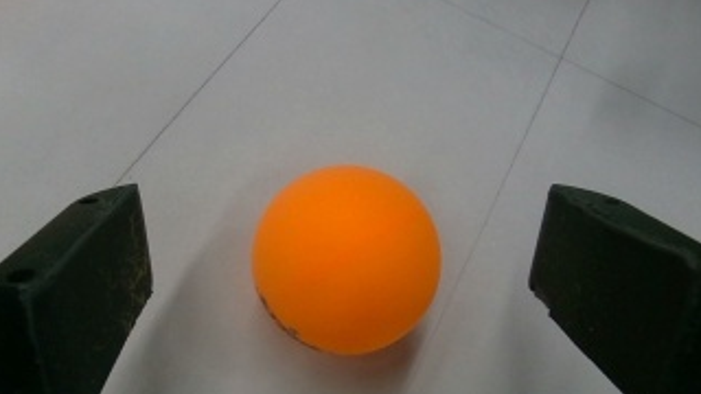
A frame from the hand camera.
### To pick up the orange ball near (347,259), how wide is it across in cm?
3.8 centimetres

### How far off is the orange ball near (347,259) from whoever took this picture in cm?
8.5 centimetres

